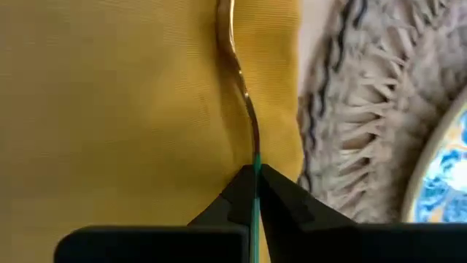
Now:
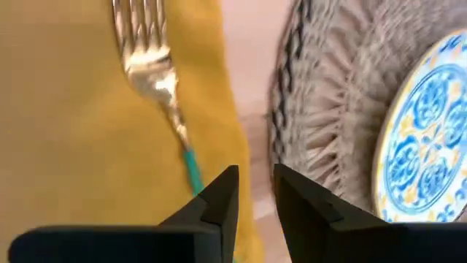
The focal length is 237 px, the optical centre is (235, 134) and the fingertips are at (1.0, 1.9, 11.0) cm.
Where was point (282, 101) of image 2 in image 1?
[324, 84]
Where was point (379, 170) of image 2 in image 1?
[419, 187]
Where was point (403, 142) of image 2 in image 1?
[447, 156]
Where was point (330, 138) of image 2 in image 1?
[368, 139]
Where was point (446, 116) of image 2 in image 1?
out of view
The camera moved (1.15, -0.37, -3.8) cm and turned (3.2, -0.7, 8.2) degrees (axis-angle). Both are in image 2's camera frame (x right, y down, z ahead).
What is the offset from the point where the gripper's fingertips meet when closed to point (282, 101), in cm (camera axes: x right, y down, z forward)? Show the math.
Match in image 1: (324, 84)
Lens distortion: small
With the camera's turn undone = (324, 84) rotated by (-3.2, 0.7, -8.2) degrees = (319, 85)
Shift in x = 319 - 282 = 37 px
Pixels from centre = 319 - 235 = 84 px
Depth = (focal length * move right - pixels from centre * move ahead) / shift = (237 * 1.15 - 84 * (-3.8)) / 37 = (272.55 - (-319.2)) / 37 = 591.75 / 37 = 16.0 cm
Right of the camera = (x - centre x) * depth / focal length = (282 - 235) * 16.0 / 237 = 3.2 cm
Down from the camera = (y - centre y) * depth / focal length = (101 - 134) * 16.0 / 237 = -2.2 cm
Offset = (right, down, depth) - fingertips = (3.2, -2.2, 16.0) - (1.0, 1.9, 11.0) = (2.2, -4.1, 5.0) cm
If I closed now, would that point be between the fingertips? no
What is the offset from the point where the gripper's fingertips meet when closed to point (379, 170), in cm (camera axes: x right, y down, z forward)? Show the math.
Match in image 1: (419, 187)
Lens distortion: small
With the camera's turn undone = (419, 187) rotated by (-3.2, 0.7, -8.2) degrees = (433, 174)
Shift in x = 433 - 379 = 54 px
Pixels from centre = 433 - 235 = 198 px
Depth = (focal length * move right - pixels from centre * move ahead) / shift = (237 * 1.15 - 198 * (-3.8)) / 54 = (272.55 - (-752.4)) / 54 = 1024.95 / 54 = 19.0 cm
Right of the camera = (x - centre x) * depth / focal length = (379 - 235) * 19.0 / 237 = 11.5 cm
Down from the camera = (y - centre y) * depth / focal length = (170 - 134) * 19.0 / 237 = 2.9 cm
Offset = (right, down, depth) - fingertips = (11.5, 2.9, 19.0) - (1.0, 1.9, 11.0) = (10.5, 1.0, 8.0) cm
If I closed now, would that point be between the fingertips? no
